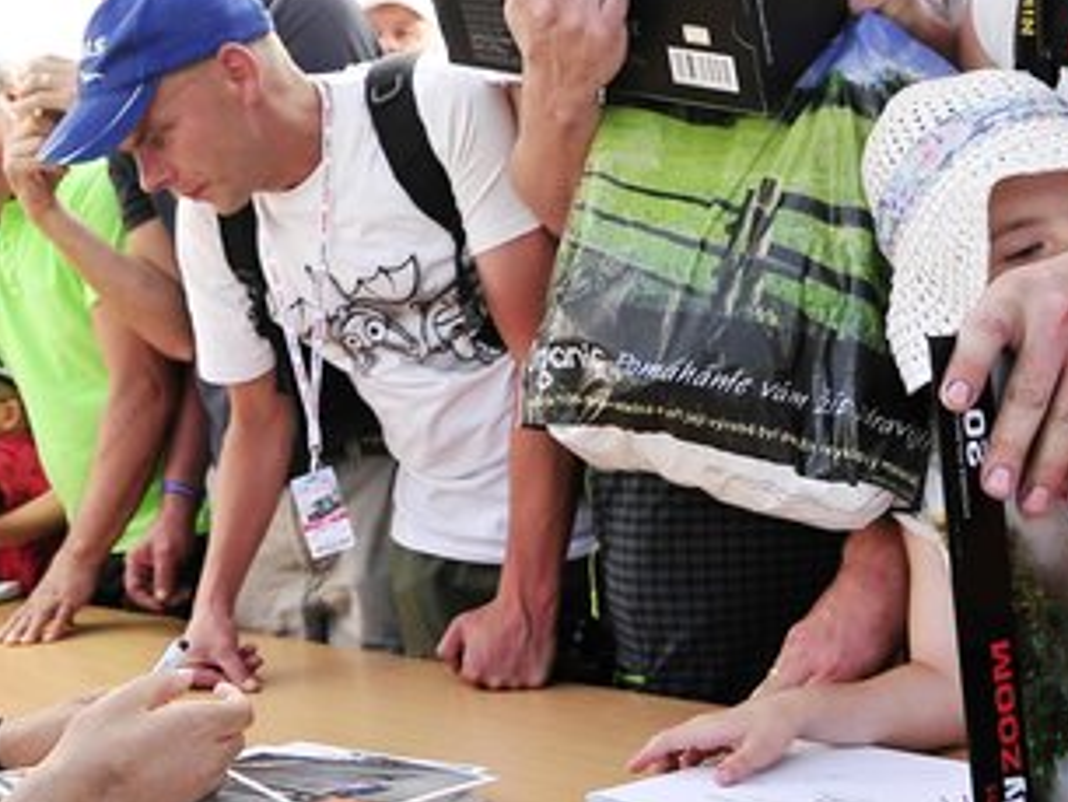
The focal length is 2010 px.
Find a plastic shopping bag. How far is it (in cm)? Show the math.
Pixel: (740, 299)
Edges: (712, 492), (852, 22)
Size in pixels = √((852 − 712)² + (492 − 22)²) = 490 px
True size ≈ 38.5 cm
Depth = focal length × true size / size in pixels = 2010 × 38.5 / 490 = 157.9 cm
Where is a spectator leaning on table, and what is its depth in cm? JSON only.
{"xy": [348, 316], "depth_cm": 231.3}
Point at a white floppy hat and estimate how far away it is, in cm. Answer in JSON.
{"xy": [964, 173], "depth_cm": 139.1}
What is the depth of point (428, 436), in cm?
229.6
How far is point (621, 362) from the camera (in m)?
1.62
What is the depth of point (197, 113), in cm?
227.4
